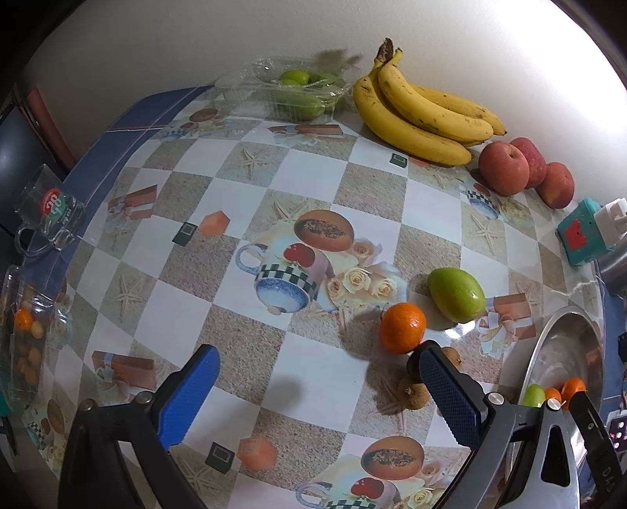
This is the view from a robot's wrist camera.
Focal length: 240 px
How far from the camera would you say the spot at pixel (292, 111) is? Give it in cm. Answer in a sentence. The camera is separated from the spot at pixel (292, 111) by 26.7 centimetres.
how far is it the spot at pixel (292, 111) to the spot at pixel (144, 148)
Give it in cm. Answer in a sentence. The Euclidean distance from the spot at pixel (292, 111) to the spot at pixel (144, 148) measures 23.5 centimetres.
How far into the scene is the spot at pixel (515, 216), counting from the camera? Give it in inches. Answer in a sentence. In this image, the depth of the spot at pixel (515, 216) is roughly 9.1 inches.
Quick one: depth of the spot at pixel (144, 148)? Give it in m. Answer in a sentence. The distance between the lens and the spot at pixel (144, 148) is 0.260 metres.
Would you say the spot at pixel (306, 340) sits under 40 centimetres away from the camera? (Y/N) Y.
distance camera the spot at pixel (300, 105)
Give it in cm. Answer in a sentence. In this image, the depth of the spot at pixel (300, 105) is roughly 25.2 centimetres.
